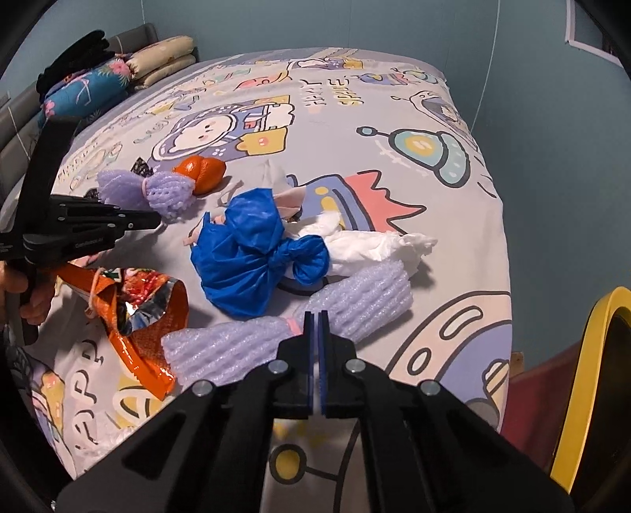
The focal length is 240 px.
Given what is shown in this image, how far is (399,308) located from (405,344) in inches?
1.01

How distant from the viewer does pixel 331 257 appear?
141mm

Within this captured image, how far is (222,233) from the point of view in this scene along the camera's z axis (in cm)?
13.5

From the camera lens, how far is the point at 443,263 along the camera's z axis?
6.97 inches

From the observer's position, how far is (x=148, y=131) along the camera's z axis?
0.405 metres

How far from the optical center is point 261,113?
1.207ft

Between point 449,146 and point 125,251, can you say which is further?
point 449,146

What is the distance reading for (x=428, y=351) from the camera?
0.135 m

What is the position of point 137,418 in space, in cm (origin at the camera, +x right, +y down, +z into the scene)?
(-12.2, 11.1, 10.3)

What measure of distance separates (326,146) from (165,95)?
81.5 centimetres

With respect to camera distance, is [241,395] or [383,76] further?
[383,76]

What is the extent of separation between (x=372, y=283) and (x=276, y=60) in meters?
1.057

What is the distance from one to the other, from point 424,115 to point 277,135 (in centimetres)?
27.2

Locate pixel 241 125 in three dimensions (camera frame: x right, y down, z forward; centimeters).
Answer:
(-12.2, -21.5, 34.4)

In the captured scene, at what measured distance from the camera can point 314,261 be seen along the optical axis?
0.447 feet

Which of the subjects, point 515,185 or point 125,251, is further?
point 515,185

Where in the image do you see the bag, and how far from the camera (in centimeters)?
(252, 253), 13.4 centimeters

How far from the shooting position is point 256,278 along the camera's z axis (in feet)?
0.445

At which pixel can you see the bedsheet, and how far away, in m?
[394,118], 0.336 m
